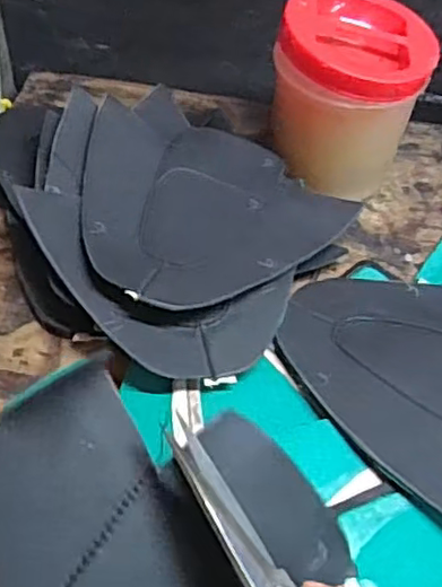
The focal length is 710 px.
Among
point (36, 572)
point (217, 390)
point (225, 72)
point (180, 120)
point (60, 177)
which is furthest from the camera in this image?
point (225, 72)

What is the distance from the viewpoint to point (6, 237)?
1.826 ft

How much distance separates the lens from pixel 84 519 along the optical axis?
0.25 meters

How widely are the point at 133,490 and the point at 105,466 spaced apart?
1.4 centimetres

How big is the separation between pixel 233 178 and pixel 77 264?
0.504ft

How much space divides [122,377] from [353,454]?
6.24 inches

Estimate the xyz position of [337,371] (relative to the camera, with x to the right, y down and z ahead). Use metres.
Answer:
(0.076, 0.051, 0.473)

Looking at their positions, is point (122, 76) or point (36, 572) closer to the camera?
point (36, 572)

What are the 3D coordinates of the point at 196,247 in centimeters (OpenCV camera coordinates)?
(-1.8, -3.4, 50.9)

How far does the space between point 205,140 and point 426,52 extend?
188 millimetres

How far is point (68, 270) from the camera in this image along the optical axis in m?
0.48

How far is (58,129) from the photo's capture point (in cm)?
55.5

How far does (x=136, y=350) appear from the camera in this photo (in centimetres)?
46.4

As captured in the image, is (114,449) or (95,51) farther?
(95,51)

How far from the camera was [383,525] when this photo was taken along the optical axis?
39.2 centimetres

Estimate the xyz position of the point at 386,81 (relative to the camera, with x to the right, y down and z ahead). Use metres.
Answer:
(0.122, -0.157, 0.518)

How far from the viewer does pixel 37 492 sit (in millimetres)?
248

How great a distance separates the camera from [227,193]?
1.816 ft

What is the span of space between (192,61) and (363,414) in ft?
1.50

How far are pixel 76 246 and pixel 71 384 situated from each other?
0.844 ft

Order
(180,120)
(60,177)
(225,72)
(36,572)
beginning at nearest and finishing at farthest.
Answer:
(36,572) → (60,177) → (180,120) → (225,72)

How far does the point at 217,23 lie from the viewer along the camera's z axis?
2.288ft

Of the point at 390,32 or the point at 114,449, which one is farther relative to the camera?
the point at 390,32
